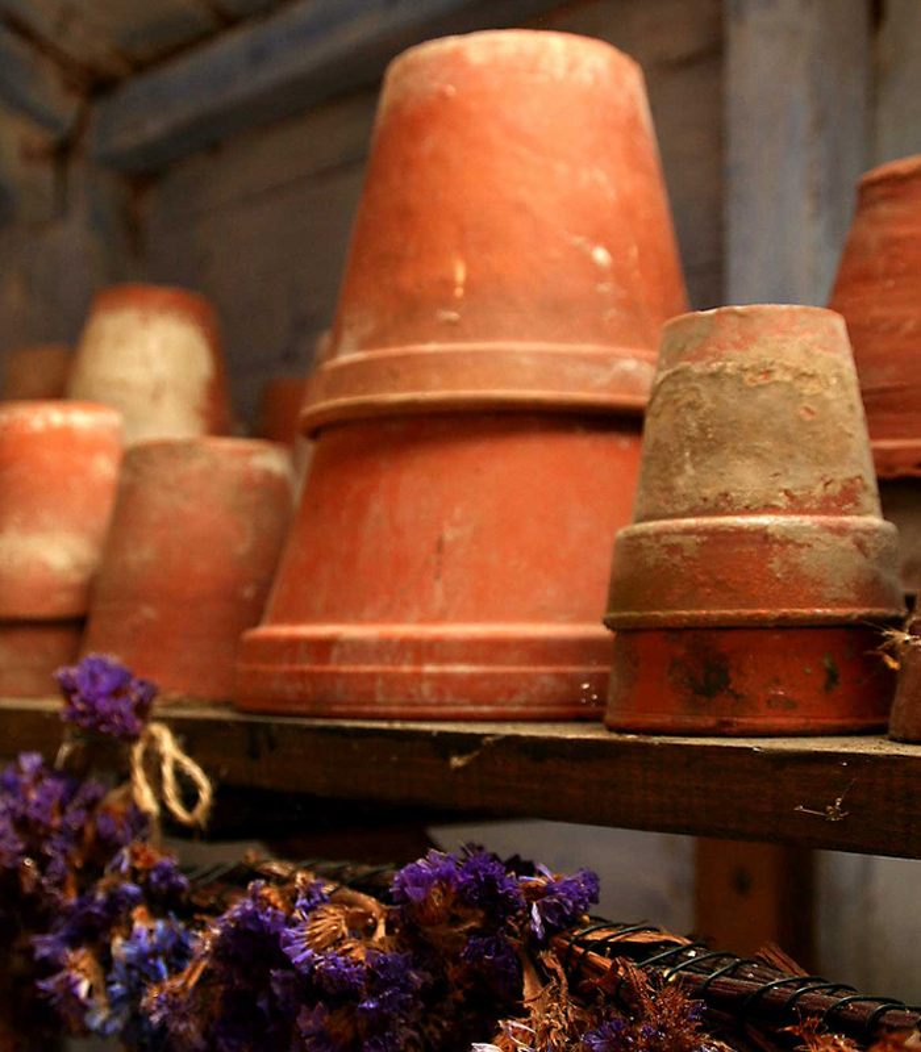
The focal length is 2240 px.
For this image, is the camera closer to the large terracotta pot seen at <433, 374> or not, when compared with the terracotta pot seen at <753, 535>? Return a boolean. False
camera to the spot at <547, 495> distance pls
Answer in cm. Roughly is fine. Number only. 108
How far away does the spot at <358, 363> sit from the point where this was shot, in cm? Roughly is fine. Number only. 112
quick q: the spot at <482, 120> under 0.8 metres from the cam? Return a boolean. False
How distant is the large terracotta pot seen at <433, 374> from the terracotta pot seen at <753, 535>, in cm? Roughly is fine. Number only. 23
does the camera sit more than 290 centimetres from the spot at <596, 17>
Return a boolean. False
